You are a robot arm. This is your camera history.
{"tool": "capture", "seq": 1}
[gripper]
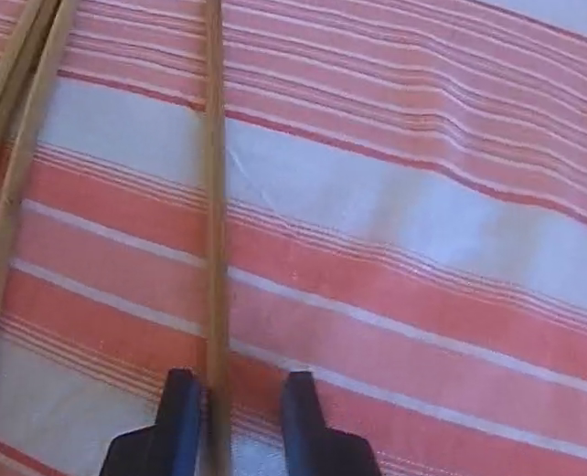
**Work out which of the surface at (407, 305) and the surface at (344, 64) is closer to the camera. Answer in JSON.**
{"estimate": "surface at (407, 305)"}

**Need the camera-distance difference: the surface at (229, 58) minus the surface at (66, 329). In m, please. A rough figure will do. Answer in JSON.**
{"estimate_m": 0.04}

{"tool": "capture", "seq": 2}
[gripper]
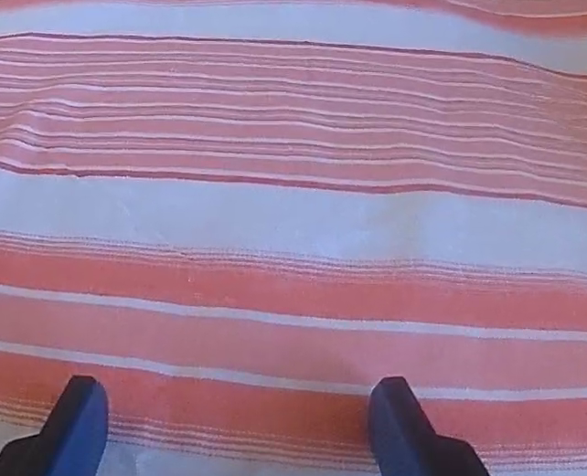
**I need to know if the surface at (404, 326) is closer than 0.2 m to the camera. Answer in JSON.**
{"estimate": true}

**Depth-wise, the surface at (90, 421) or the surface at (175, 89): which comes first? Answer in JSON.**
{"estimate": "surface at (90, 421)"}

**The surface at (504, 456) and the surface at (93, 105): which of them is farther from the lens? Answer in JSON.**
{"estimate": "surface at (93, 105)"}

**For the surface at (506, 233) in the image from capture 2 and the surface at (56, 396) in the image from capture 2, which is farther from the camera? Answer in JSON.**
{"estimate": "surface at (506, 233) in the image from capture 2"}

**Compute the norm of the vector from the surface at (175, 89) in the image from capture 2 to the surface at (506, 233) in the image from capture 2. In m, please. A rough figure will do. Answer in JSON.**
{"estimate_m": 0.12}

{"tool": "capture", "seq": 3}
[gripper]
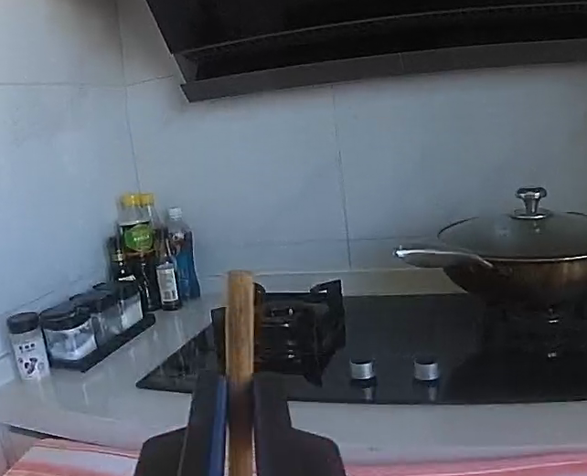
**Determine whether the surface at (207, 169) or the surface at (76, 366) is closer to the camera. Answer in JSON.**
{"estimate": "surface at (76, 366)"}

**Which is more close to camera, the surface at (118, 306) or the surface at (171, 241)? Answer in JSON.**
{"estimate": "surface at (118, 306)"}

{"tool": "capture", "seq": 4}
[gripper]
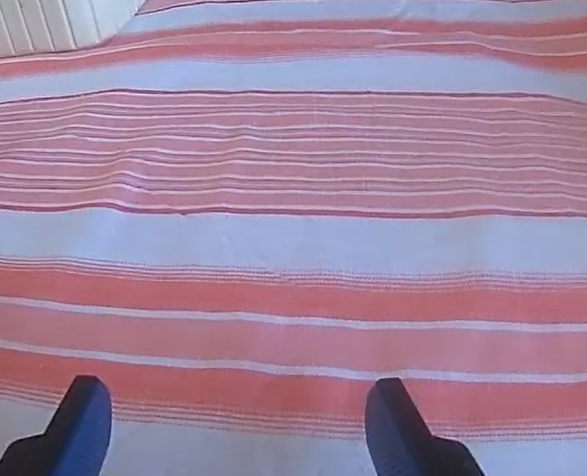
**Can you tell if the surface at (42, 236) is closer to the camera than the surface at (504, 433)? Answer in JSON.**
{"estimate": false}

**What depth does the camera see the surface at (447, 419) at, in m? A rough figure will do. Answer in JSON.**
{"estimate_m": 0.14}

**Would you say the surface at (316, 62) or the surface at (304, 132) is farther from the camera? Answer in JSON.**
{"estimate": "surface at (316, 62)"}

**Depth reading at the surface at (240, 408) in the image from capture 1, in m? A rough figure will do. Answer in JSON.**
{"estimate_m": 0.13}

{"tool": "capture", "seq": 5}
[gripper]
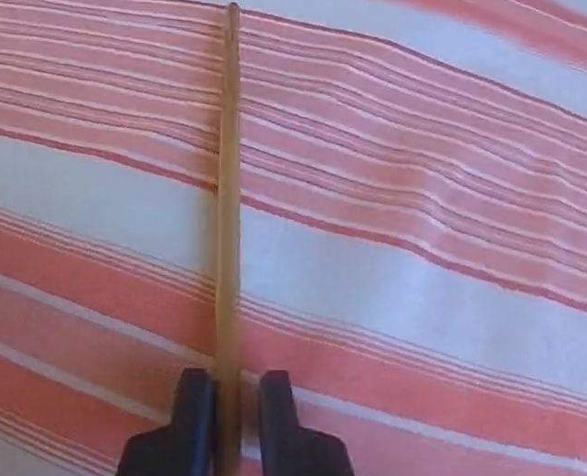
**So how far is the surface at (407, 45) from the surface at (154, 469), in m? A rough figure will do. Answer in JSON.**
{"estimate_m": 0.17}

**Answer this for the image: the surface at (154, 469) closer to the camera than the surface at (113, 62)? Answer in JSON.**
{"estimate": true}

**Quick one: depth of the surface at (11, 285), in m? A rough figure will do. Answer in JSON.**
{"estimate_m": 0.13}

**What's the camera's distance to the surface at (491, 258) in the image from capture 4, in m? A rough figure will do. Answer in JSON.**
{"estimate_m": 0.18}

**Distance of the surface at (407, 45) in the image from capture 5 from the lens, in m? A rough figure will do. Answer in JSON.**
{"estimate_m": 0.20}

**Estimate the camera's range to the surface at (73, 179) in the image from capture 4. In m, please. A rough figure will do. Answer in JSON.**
{"estimate_m": 0.22}

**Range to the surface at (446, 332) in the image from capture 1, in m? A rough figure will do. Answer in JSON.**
{"estimate_m": 0.14}

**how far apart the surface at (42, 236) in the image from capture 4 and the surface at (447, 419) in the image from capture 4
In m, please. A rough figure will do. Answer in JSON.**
{"estimate_m": 0.15}

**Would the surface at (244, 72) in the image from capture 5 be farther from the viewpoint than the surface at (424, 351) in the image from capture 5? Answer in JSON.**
{"estimate": true}

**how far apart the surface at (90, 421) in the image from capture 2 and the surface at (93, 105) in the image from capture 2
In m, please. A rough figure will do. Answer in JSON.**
{"estimate_m": 0.12}

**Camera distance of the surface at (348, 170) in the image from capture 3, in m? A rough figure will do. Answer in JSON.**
{"estimate_m": 1.14}

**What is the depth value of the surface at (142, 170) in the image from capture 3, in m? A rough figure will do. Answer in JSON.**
{"estimate_m": 1.26}

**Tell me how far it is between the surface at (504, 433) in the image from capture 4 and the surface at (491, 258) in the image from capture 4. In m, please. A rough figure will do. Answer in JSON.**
{"estimate_m": 0.06}

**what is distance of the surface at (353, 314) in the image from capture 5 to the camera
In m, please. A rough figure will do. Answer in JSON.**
{"estimate_m": 0.14}

